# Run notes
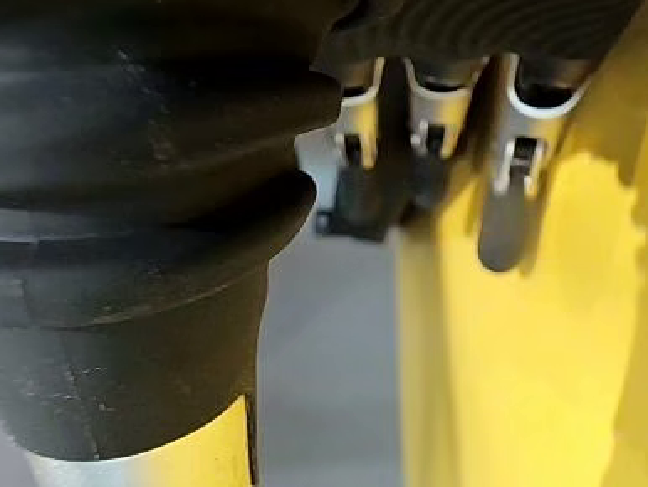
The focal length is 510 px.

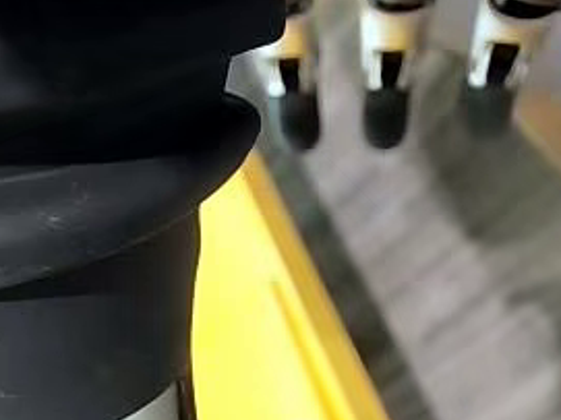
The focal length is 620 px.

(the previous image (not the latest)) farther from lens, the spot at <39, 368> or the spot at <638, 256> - the spot at <638, 256>
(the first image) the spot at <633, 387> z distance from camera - 11.2 centimeters
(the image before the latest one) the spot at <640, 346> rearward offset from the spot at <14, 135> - 6.3 centimeters
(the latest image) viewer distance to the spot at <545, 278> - 55.9 centimeters
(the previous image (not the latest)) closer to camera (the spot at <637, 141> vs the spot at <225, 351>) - the spot at <225, 351>
